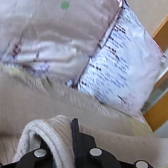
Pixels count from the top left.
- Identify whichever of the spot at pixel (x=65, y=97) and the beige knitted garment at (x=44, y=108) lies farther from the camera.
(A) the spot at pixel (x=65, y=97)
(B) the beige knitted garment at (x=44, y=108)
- (A) the spot at pixel (x=65, y=97)
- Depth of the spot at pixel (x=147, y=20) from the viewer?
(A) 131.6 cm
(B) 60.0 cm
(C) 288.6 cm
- (B) 60.0 cm
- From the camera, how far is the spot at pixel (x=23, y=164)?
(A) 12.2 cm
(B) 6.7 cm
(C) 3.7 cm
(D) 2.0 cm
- (B) 6.7 cm
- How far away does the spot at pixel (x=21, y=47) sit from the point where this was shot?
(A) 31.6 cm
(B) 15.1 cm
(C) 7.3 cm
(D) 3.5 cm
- (A) 31.6 cm
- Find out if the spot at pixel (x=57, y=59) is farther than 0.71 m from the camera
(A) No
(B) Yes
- (A) No
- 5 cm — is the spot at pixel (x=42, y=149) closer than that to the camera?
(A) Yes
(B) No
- (B) No
